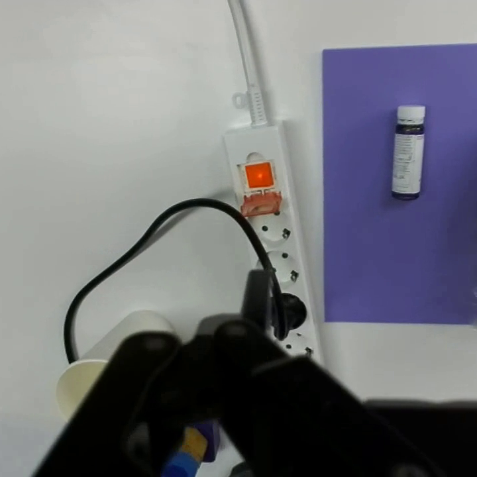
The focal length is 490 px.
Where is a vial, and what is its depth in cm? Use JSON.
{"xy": [410, 113], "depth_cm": 39.7}
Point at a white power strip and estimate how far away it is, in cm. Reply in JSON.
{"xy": [254, 144], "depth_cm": 39.8}
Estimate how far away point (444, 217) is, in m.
0.446
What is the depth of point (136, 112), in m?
0.435
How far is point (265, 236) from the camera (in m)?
0.430
